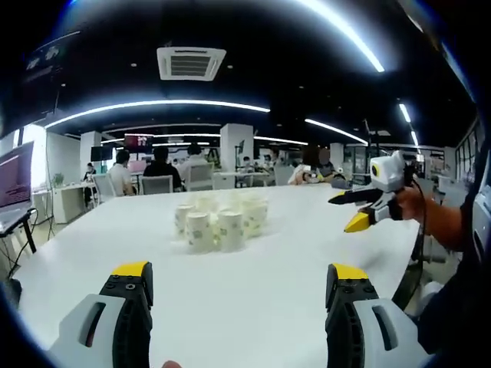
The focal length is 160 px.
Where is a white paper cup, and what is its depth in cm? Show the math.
Position in the image: (231, 238)
Endpoints: (219, 231), (243, 231)
Size in pixels = 243 - 219 = 24 px
Physical size ≈ 5.3 cm
Distance from the camera = focal length × physical size / size in pixels = 160 × 5.3 / 24 = 35.3 cm
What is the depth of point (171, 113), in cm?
404.0
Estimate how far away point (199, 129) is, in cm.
485.5
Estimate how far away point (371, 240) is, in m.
0.326
